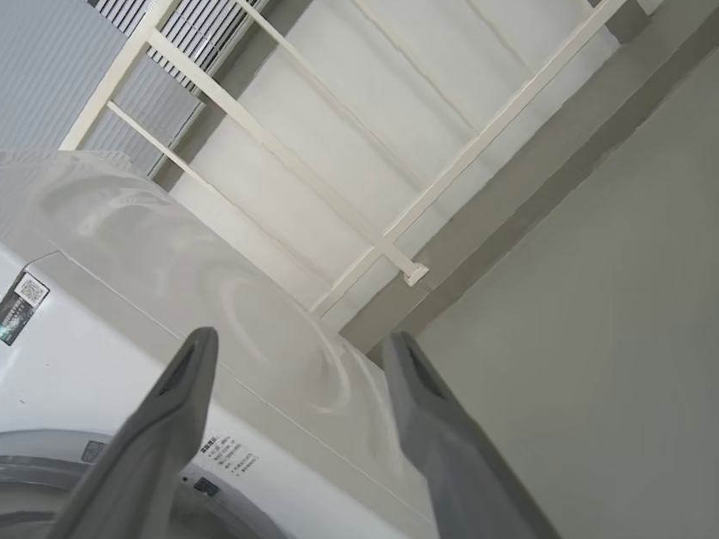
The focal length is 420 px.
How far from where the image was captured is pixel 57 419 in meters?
0.315

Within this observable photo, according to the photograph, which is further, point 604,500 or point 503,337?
point 503,337

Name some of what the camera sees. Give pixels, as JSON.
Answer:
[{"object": "white railing", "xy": [289, 154]}]

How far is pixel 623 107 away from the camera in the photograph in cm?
109.0

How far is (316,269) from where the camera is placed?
1.243 metres

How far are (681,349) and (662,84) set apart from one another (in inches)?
28.09

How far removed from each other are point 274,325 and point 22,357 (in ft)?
1.096

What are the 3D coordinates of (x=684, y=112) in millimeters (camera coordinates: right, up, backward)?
(714, 348, -1025)

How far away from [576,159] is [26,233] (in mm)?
1140

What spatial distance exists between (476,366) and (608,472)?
364 mm

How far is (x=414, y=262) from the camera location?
1.297 m

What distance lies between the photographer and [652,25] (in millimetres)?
1207

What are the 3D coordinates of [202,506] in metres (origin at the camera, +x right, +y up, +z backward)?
(-0.130, -0.199, -0.333)

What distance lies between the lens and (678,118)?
1027mm

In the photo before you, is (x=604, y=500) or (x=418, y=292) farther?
(x=418, y=292)

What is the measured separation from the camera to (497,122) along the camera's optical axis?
43.59 inches

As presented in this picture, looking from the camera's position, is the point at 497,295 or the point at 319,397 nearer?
the point at 319,397

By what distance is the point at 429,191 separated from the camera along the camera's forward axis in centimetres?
115.3
